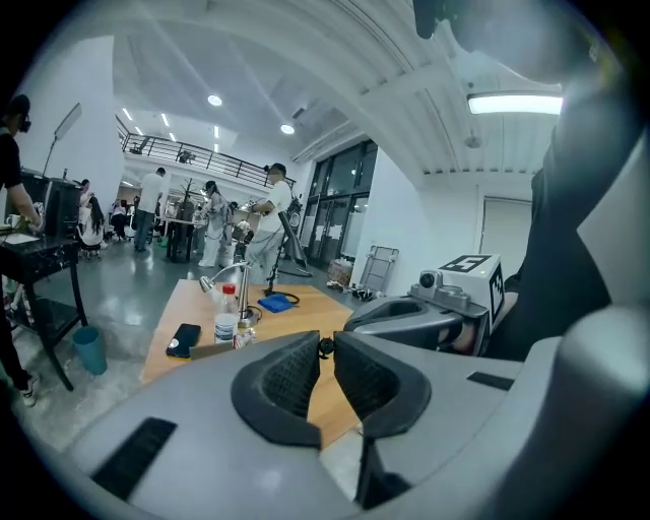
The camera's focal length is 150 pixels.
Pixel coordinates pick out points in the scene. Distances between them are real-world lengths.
### Any idea how far pixel (396, 325) is from pixel (437, 160)?
3.2 m

### How far are the pen at (325, 345) and pixel (439, 258) from each other?
3.0 m

### Depth check: is the pen at (325, 345) in front of pixel (439, 258) from the camera's point of view?
yes

### Looking at this photo, what's the depth of pixel (344, 199)?
4.7 m

### Distance of pixel (396, 325) from the lens?
0.1 m

### Report the depth value at pixel (327, 302).
1.1 m

